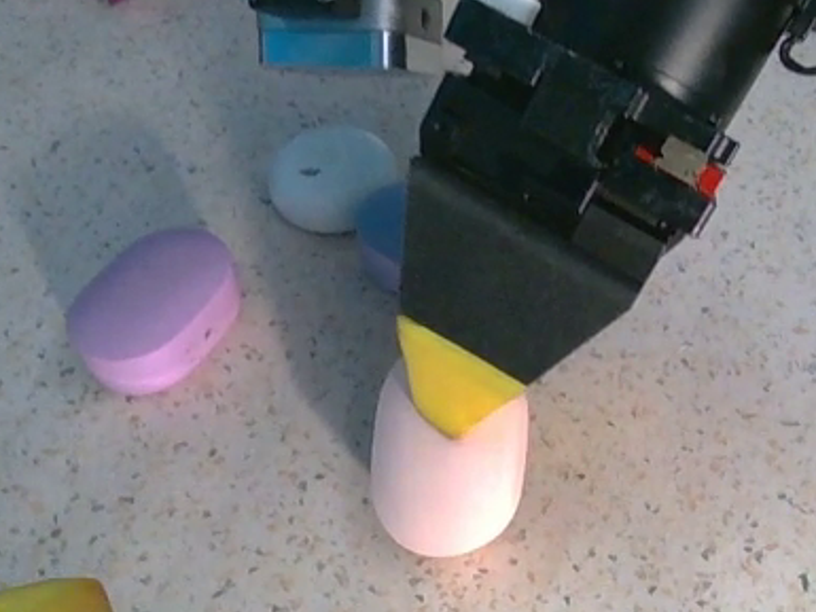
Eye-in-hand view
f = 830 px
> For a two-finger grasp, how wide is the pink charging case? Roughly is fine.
About 6 cm
